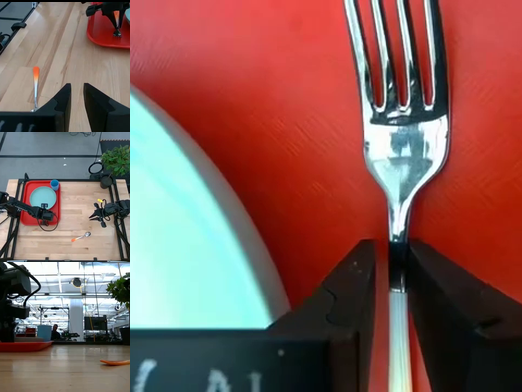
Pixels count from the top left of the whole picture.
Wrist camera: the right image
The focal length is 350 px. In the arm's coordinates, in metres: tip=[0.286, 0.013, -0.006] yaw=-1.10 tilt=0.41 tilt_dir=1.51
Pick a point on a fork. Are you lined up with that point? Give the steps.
Fork: pixel (407, 120)
Going straight down, the gripper lands at: (390, 260)
Error right in the picture ≈ 0.005 m
Error up in the picture ≈ 0.042 m
Picture right, in the arm's axes = (cos(yaw), sin(yaw)) = (cos(-1.10), sin(-1.10)) = (0.454, -0.891)
Picture up, in the arm's axes = (-sin(yaw), cos(yaw)) = (0.891, 0.454)
Move = error right × picture right + error up × picture up = 0.005 × (0.454, -0.891) + 0.042 × (0.891, 0.454) = (0.040, 0.015) m
Target = tip + move = (0.286, 0.013) + (0.040, 0.015) = (0.326, 0.028) m
Length of the move = √(0.040² + 0.015²) = 0.043 m
Lined up (within 0.02 m)? 0.043 ≥ 0.02, so no
